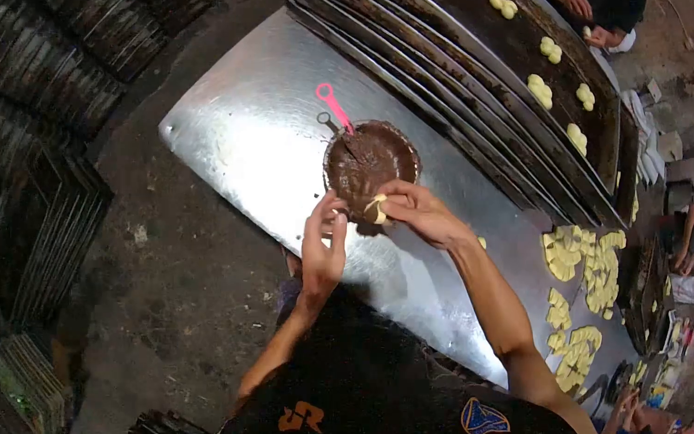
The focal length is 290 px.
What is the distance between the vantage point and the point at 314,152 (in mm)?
557

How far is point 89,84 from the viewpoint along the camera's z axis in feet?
2.92

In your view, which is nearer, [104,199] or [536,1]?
[536,1]

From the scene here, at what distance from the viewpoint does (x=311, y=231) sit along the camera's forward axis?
0.41 metres

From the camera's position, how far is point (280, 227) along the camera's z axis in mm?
538

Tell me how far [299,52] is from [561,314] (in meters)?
1.02

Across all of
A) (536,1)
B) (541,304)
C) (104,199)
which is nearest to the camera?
(536,1)

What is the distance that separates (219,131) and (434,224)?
0.45 meters

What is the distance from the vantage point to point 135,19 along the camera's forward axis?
0.95 meters

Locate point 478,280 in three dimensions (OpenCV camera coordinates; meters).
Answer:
(0.197, 0.097, 0.391)

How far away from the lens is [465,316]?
59.6 cm

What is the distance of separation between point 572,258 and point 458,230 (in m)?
0.61

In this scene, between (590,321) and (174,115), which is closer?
(174,115)

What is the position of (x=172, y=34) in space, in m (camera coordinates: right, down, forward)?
(-1.060, -1.095, 1.226)

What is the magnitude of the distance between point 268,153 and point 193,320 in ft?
3.82

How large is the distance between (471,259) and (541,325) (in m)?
0.52

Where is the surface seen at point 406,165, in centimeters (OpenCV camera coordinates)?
(11.6, -10.1, 54.4)

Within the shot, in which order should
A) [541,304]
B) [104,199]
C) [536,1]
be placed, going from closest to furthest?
[536,1], [541,304], [104,199]

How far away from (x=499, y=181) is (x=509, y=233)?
135mm

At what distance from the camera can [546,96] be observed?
40.5 cm

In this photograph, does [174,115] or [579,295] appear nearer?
[174,115]

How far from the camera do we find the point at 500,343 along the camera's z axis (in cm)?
37.2

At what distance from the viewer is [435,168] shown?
60.8 centimetres
